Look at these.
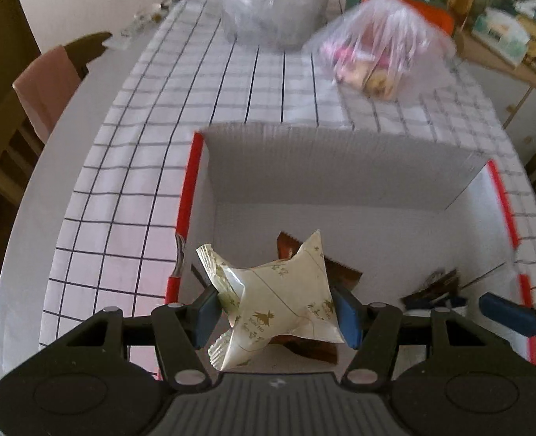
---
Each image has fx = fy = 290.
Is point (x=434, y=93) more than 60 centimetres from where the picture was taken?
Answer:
no
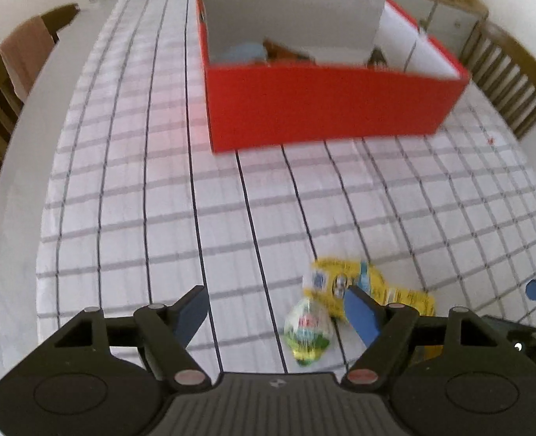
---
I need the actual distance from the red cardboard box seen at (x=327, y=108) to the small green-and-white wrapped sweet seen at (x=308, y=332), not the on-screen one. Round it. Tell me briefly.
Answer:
Close to 19 centimetres.
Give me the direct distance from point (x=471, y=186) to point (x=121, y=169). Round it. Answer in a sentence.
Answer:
I'd say 39 centimetres.
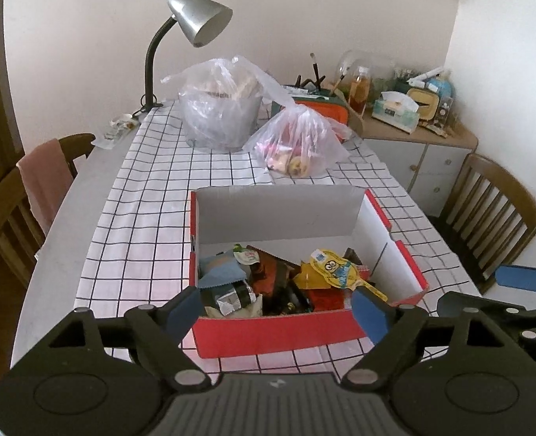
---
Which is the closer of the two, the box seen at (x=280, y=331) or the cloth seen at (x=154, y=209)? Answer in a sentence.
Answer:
The box is nearer the lens.
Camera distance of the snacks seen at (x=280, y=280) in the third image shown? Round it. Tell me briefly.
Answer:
Close to 36 centimetres.
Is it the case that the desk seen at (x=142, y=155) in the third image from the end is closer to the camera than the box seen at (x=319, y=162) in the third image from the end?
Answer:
no
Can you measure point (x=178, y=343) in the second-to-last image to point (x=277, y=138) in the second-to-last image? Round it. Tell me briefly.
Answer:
Looks like 23 centimetres.
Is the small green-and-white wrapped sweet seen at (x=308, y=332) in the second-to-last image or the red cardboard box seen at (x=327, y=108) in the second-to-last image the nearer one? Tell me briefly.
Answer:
The small green-and-white wrapped sweet.
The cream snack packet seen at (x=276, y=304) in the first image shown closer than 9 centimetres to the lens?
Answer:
no
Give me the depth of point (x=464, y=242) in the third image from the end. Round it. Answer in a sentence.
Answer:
Point (x=464, y=242) in the third image from the end sits about 26 centimetres away.
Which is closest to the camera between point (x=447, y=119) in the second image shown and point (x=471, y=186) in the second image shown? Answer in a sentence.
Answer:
Pretty sure it's point (x=471, y=186) in the second image shown.
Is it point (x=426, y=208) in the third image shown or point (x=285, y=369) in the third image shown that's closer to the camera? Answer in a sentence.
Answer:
Point (x=285, y=369) in the third image shown is closest.
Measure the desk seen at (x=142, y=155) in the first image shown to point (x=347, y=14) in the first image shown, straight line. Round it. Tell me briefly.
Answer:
Roughly 33 centimetres in a straight line.
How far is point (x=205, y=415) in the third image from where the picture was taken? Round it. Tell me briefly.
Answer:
5 centimetres.
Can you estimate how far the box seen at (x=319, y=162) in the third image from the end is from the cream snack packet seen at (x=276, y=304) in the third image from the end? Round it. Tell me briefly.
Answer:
Estimated: 15 centimetres.
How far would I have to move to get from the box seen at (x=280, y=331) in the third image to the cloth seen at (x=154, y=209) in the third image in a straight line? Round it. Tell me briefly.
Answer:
34 centimetres or so.
